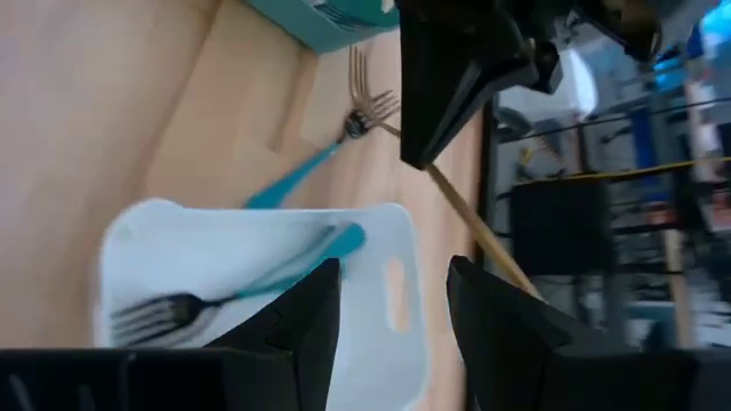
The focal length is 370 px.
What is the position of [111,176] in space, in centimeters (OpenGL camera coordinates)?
(-14.6, 1.8, -21.2)

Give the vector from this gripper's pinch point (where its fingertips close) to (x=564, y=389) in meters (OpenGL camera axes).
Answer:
(0.020, -0.010, 0.053)

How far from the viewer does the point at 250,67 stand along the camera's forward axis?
290 millimetres

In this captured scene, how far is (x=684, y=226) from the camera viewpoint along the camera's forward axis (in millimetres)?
2439

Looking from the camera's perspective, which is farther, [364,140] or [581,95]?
[581,95]

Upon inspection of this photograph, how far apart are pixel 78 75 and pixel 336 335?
8.62 inches

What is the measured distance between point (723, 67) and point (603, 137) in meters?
1.081

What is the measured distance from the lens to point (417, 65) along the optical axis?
183mm

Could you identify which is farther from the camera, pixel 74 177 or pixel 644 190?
pixel 644 190

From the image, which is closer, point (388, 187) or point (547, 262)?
point (388, 187)

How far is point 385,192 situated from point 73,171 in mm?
258

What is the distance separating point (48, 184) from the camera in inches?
7.55

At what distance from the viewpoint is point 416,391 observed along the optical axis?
0.255 meters

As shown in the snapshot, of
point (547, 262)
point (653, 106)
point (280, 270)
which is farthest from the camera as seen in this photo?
point (653, 106)

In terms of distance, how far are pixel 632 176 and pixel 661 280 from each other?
778 millimetres

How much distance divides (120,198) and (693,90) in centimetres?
483.0

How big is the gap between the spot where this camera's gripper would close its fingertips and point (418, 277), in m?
0.171

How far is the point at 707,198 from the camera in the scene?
2414mm

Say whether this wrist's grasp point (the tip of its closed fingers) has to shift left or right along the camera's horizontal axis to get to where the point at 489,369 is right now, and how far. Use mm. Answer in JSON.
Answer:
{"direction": "right", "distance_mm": 17}

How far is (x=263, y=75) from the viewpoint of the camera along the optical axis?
297mm

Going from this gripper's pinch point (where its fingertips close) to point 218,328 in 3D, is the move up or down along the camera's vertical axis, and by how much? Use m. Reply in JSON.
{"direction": "down", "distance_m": 0.060}

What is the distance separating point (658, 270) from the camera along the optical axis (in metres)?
2.459

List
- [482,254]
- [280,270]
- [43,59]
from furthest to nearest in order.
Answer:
[482,254], [280,270], [43,59]

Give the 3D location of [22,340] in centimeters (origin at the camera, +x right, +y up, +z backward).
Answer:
(-16.4, -6.4, -17.6)

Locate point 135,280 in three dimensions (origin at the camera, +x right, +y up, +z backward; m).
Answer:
(-0.130, -0.042, -0.210)

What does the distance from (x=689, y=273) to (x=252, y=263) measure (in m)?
3.089

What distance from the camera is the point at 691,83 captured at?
3.559 m
